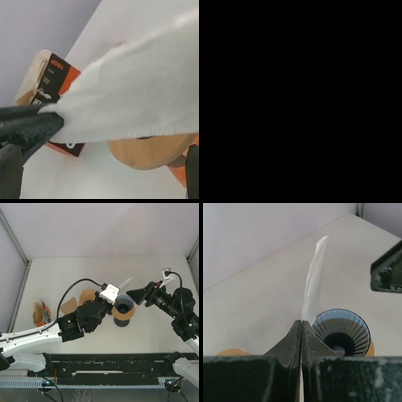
Between the filter at (x=170, y=79) and point (x=34, y=67), the more distant from the lens is point (x=34, y=67).
The estimated depth of point (x=161, y=127) from the camera is 22.6 centimeters.
As for point (x=126, y=87) and point (x=58, y=15), the farther away is point (x=58, y=15).
